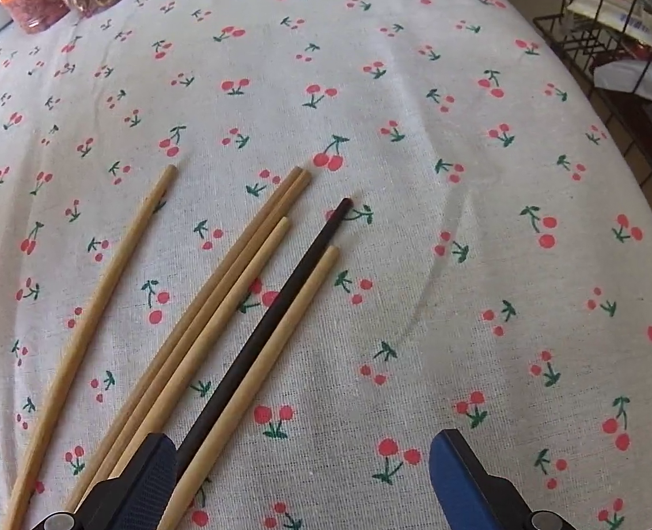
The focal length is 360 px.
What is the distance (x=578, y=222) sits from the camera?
14.7 cm

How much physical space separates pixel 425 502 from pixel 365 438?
3.0 cm

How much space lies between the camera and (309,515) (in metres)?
0.121

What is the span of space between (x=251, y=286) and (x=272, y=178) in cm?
4.6

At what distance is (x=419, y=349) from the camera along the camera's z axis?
0.139m

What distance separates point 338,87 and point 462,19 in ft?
0.292

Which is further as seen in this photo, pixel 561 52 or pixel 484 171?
pixel 561 52

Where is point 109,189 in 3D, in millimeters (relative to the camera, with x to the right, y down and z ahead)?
(-100, -38, 180)

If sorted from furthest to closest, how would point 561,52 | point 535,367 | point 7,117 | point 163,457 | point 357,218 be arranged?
point 561,52 > point 7,117 > point 357,218 > point 535,367 > point 163,457

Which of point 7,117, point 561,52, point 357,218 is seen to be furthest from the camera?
point 561,52

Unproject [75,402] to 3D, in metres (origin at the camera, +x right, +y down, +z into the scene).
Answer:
(-0.101, 0.053, 0.144)

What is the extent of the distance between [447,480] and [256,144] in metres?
0.148

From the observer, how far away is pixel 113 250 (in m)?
0.167

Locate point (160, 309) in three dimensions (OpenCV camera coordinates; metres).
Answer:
(-0.064, 0.016, 0.155)

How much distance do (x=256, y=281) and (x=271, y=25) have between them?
15.0 cm

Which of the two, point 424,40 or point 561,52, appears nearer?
point 424,40

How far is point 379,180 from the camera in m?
0.165

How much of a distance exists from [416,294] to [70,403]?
0.142m

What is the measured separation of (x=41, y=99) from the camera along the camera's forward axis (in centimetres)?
21.4

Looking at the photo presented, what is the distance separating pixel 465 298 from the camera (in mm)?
143

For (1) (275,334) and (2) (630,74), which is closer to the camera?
(1) (275,334)

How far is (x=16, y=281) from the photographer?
0.168 metres

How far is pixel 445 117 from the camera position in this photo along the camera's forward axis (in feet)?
0.567
